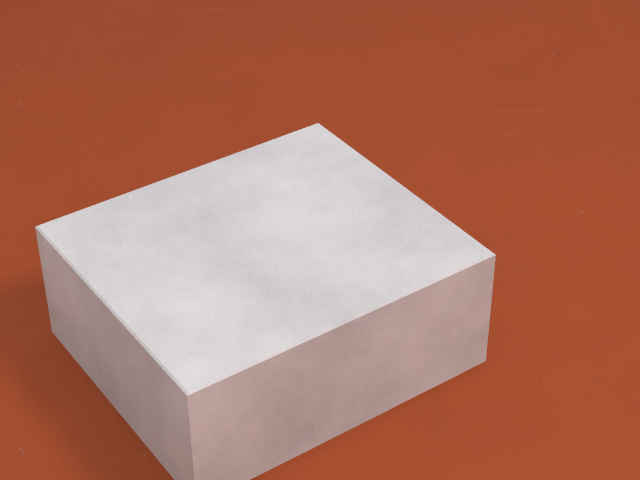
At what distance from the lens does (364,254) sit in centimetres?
49.4

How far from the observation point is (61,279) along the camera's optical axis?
1.658 ft

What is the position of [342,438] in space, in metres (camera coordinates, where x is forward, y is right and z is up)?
(0.493, 0.008, -0.074)

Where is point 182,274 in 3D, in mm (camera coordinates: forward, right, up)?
(485, -51, -13)

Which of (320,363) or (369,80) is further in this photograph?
(369,80)

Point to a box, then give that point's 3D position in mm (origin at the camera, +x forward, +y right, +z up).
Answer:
[264, 302], at (471, -20, -22)

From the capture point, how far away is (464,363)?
1.701 feet

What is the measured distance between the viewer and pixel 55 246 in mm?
499

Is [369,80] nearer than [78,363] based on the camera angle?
No

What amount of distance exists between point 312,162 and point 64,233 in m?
0.11

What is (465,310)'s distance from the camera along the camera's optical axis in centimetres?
50.1

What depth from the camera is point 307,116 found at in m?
0.68

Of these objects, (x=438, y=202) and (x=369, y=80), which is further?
(x=369, y=80)

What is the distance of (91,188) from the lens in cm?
62.8

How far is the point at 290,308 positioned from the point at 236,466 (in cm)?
5.9

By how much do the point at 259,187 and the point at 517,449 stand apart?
0.14m

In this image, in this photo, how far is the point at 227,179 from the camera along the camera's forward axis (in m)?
0.54

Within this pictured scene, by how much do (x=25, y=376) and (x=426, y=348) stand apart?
0.16 metres
